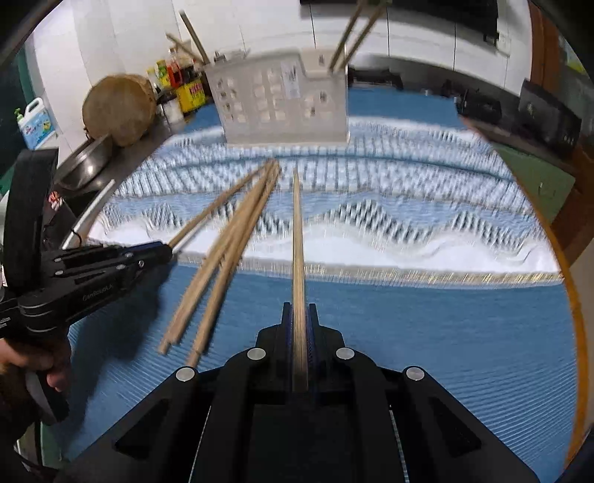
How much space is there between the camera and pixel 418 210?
0.204 meters

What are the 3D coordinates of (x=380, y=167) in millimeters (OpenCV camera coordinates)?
(102, -103, 250)

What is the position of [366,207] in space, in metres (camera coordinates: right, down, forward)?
(0.069, -0.044, 0.213)

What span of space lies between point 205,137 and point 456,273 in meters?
0.461

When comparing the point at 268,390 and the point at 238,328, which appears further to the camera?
the point at 238,328

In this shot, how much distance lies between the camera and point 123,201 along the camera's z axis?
0.298m

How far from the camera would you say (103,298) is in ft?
0.341

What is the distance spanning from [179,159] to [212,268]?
27.3 centimetres

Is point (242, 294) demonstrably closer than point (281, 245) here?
Yes

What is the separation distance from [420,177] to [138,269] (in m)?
0.301

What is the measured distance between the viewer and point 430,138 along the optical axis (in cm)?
29.1

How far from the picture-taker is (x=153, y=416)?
0.145 ft

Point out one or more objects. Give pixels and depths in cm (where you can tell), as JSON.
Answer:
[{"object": "metal bowl", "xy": [85, 163]}, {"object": "holder", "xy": [278, 100], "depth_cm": 24.6}]

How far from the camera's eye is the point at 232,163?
0.991 feet

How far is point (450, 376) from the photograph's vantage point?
11.2 cm

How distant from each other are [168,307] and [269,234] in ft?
0.374

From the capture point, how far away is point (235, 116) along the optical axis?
11.07 inches

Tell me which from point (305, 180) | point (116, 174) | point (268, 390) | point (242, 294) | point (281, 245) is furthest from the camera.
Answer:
point (116, 174)
